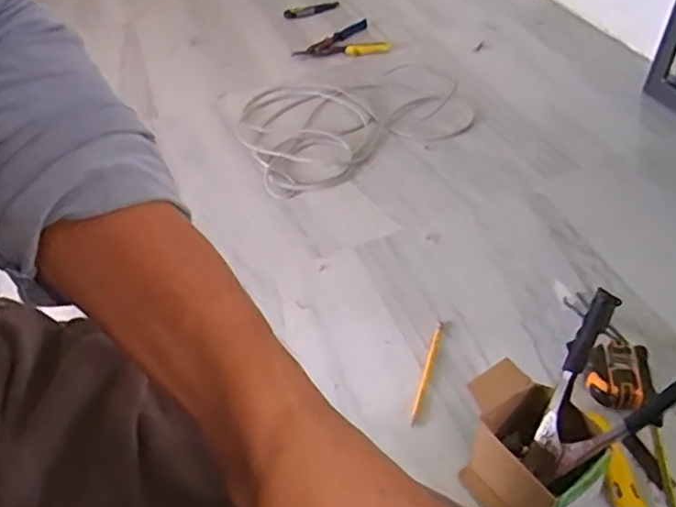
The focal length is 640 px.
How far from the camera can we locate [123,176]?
25.0 centimetres

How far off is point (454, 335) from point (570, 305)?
200 millimetres

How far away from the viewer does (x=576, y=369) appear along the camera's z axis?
2.559 feet

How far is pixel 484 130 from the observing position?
1.381 meters

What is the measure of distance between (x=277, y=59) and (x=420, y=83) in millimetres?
431

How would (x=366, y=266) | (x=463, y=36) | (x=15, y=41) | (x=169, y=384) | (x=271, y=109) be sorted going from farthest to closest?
(x=463, y=36), (x=271, y=109), (x=366, y=266), (x=15, y=41), (x=169, y=384)

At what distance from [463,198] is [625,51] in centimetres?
83.5

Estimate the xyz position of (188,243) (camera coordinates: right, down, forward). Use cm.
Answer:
(-5.9, -0.4, 24.8)

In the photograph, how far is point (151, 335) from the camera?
0.236 metres

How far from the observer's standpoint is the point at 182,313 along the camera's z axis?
0.758 feet

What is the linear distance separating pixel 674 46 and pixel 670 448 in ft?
4.566

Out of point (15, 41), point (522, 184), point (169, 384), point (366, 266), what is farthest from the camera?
point (522, 184)

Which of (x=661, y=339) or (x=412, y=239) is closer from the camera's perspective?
(x=661, y=339)

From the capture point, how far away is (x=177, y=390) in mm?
232

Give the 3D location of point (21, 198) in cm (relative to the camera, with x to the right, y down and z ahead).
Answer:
(-12.2, -2.1, 24.4)

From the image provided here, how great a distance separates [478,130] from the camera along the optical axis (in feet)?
4.569

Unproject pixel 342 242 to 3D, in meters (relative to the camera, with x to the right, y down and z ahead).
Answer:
(0.008, -0.020, 1.171)

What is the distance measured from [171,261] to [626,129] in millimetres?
1452

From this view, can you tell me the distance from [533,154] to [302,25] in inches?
32.34

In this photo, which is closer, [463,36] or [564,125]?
[564,125]

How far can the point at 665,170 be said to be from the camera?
1.380 m

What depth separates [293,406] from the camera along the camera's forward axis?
0.214m
